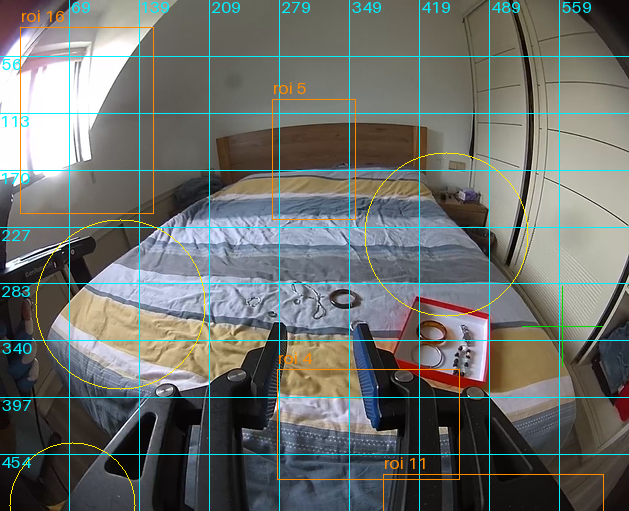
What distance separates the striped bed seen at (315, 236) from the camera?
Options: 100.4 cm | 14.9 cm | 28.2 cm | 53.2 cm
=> 100.4 cm
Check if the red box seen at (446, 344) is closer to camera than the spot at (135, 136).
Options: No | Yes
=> Yes
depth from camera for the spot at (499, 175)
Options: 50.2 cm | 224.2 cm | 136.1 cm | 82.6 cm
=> 136.1 cm
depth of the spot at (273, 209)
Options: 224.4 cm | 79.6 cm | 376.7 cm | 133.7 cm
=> 133.7 cm
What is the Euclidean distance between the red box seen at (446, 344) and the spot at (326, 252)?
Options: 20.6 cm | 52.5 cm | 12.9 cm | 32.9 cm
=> 52.5 cm
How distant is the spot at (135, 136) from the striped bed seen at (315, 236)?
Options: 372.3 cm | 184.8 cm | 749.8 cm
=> 184.8 cm
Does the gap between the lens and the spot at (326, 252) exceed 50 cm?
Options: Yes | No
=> Yes
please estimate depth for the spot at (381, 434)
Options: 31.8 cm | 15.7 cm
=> 31.8 cm
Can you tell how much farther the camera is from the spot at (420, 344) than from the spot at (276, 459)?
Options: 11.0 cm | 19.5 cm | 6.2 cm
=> 19.5 cm
